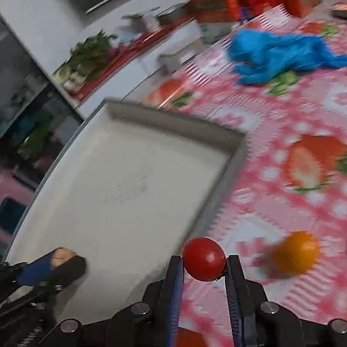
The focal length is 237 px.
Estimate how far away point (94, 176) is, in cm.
26.7
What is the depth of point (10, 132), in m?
0.98
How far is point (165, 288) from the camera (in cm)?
9.4
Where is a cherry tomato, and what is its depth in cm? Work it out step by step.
Location: (204, 259)
Opposite edges: (204, 237), (204, 282)
Size in the image = 282 − 237 = 45 px
True size ≈ 2.3 cm
Distance = focal length × true size ÷ size in the image = 237 × 2.3 ÷ 45 = 12.1 cm
